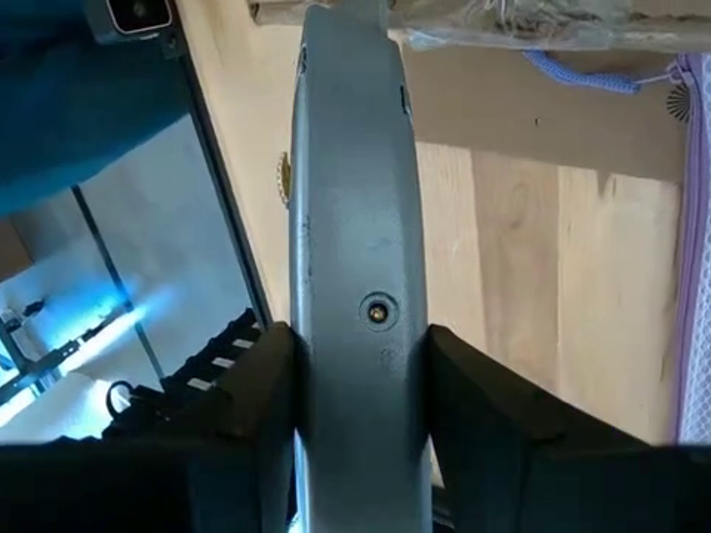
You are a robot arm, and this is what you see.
Q1. Which one is closer to the lens, the point at 408,481 or the point at 193,316, in this image?
A1. The point at 408,481.

Q2. The point at 612,319 nearer to the lens than the point at 511,433?
A2. No.

Q3. Need to know the nearer one: the point at 184,61 or the point at 353,221.
A3. The point at 353,221.

Q4. What distance separates the point at 613,273 from the camera? In cm, please.
A4. Roughly 26.3 cm.

Q5. In three-dimensional space, how far apart are the point at 612,319 and the point at 613,273? In cm, please.
A5. Roughly 2.9 cm.

Q6. Calculate the distance from the point at 353,221 to the point at 184,61. In cm, please.
A6. Roughly 28.7 cm.

